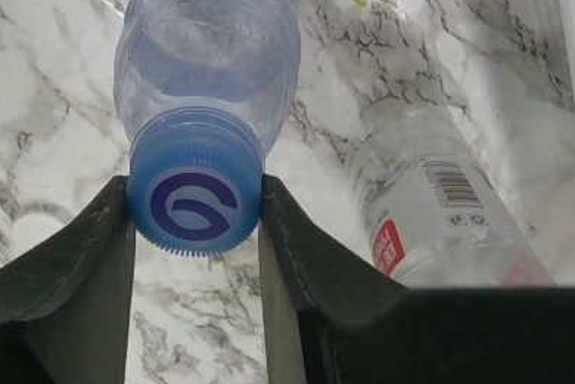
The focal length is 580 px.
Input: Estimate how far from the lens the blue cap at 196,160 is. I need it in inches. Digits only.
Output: 4.9
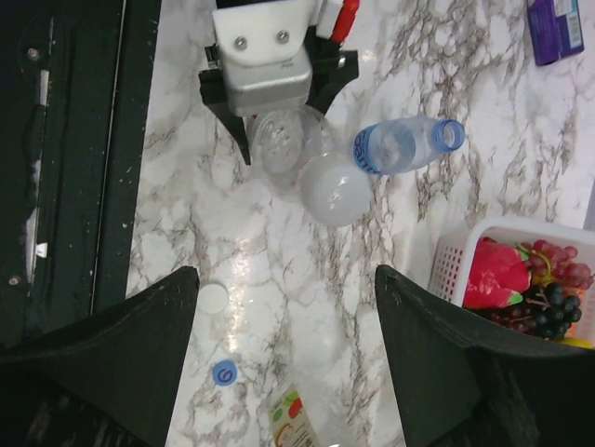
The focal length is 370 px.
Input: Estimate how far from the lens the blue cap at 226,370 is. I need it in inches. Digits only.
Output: 18.5
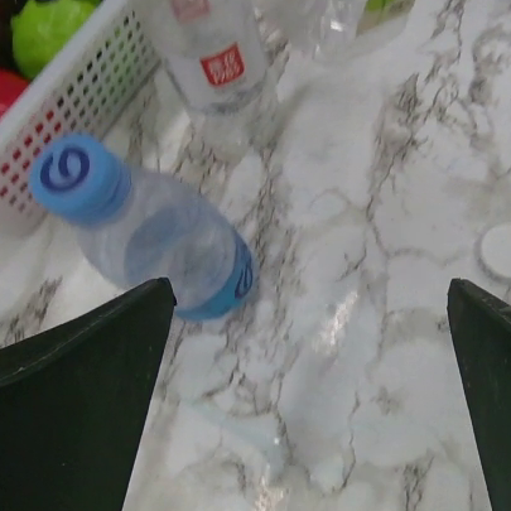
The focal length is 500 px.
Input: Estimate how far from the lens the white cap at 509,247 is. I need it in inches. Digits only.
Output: 12.8
